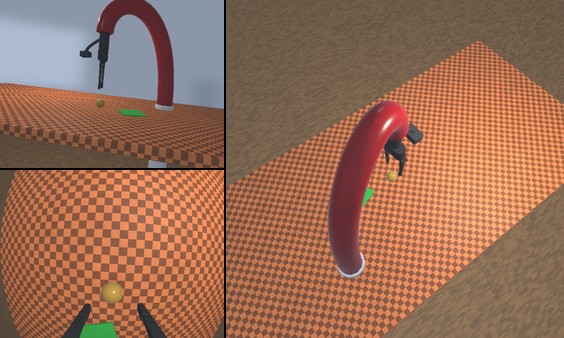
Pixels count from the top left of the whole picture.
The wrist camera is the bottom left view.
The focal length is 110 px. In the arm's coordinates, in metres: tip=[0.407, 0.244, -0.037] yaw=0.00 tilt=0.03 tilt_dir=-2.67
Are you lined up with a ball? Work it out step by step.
Ball: at (111, 292)
Spot straight below the gripper: (114, 293)
Error right in the picture ≈ -0.005 m
Error up in the picture ≈ 0.002 m
Picture right, in the arm's axes = (cos(yaw), sin(yaw)) = (cos(0.00), sin(0.00)) = (1.000, 0.000)
Picture up, in the arm's axes = (-sin(yaw), cos(yaw)) = (0.000, 1.000)
Move = error right × picture right + error up × picture up = -0.005 × (1.000, 0.000) + 0.002 × (0.000, 1.000) = (-0.005, 0.002) m
Target = tip + move = (0.407, 0.244) + (-0.005, 0.002) = (0.402, 0.246) m
Length of the move = √((-0.005)² + 0.002²) = 0.005 m
Lined up (within 0.02 m)? 0.005 < 0.02, so yes
